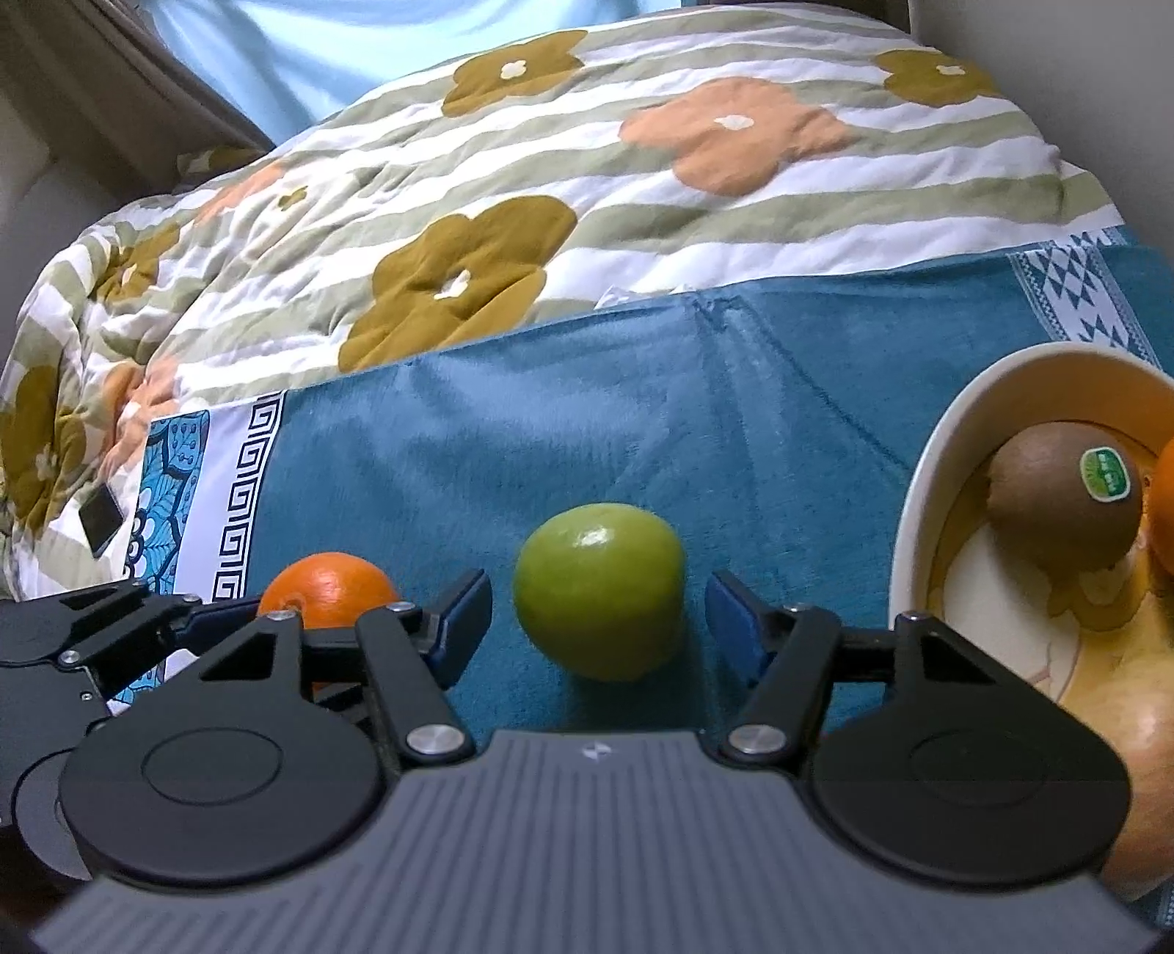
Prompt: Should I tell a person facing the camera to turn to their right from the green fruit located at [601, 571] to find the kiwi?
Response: no

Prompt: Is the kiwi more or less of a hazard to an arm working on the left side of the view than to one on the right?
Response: less

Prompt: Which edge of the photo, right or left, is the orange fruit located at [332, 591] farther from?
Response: right

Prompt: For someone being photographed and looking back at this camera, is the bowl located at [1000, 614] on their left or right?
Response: left

